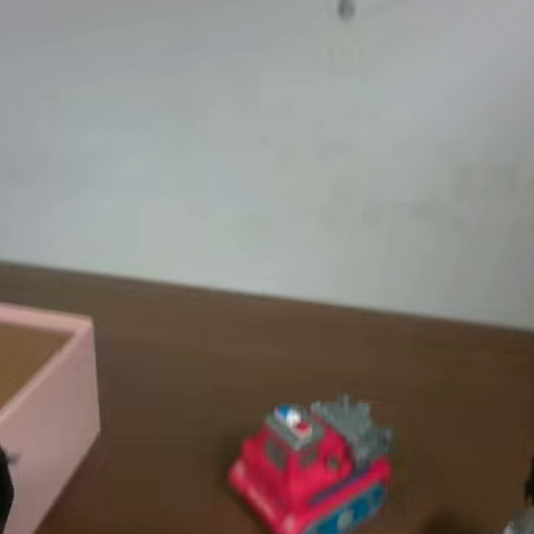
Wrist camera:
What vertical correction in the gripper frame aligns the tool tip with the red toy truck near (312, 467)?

161 mm down.

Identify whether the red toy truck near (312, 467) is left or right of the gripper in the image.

Right.

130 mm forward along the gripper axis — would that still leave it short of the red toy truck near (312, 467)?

Yes.

